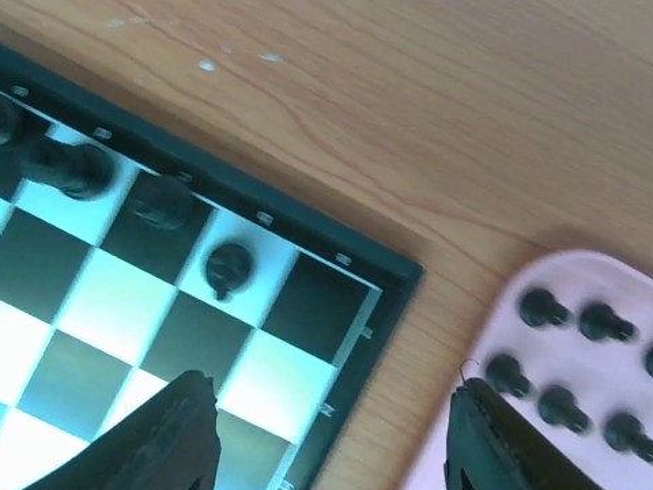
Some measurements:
- How much distance separates the camera from the board at (34, 300), in mm? No need to be exact.
- 185 millimeters from the camera.
- How far is pixel (8, 432) from me, looking through this camera, in mm? No need to be exact.
- The depth is 187 millimeters.
- What's the depth to pixel (246, 257), in mm? No need to be exact.
- I'd estimate 185 millimeters.
